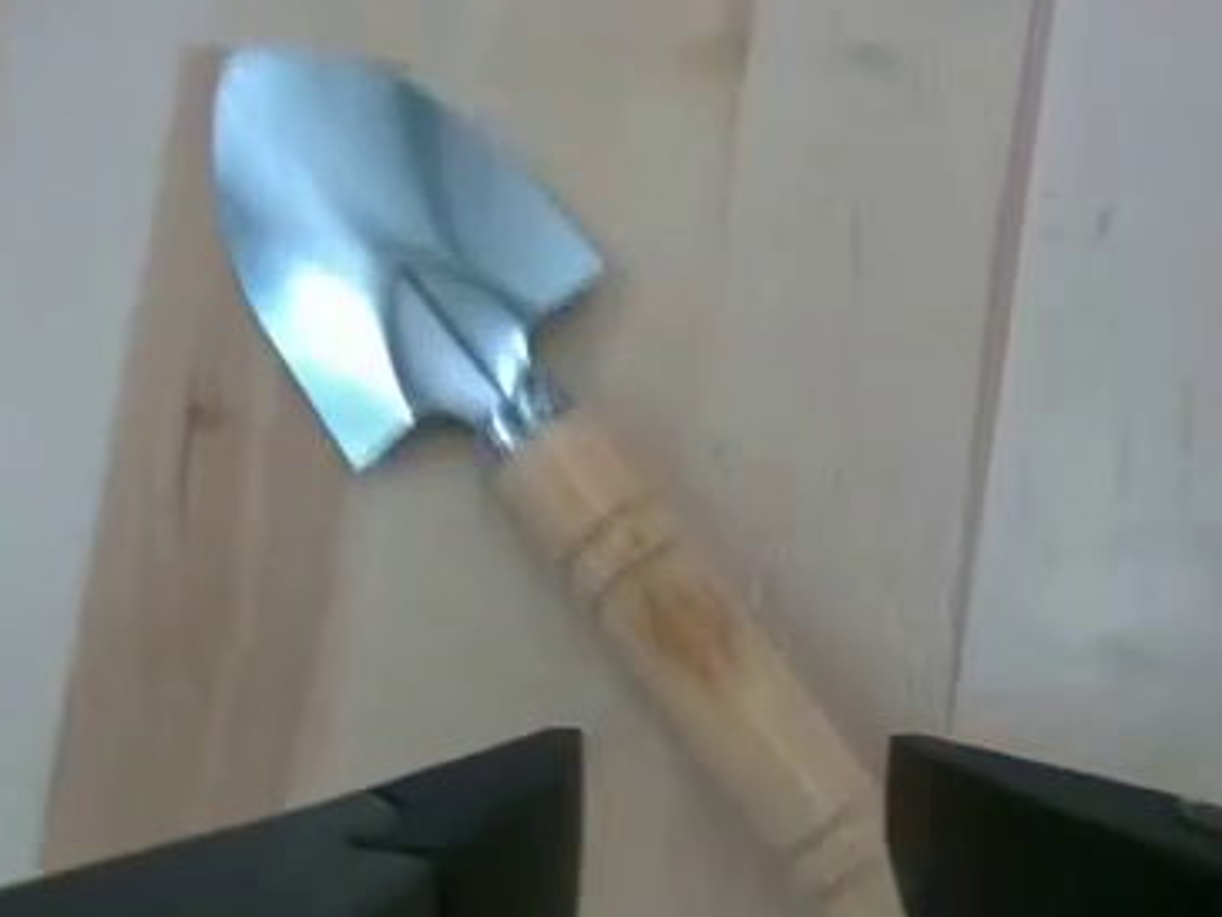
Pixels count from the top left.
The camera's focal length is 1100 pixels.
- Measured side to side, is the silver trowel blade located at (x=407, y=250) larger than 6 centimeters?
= No.
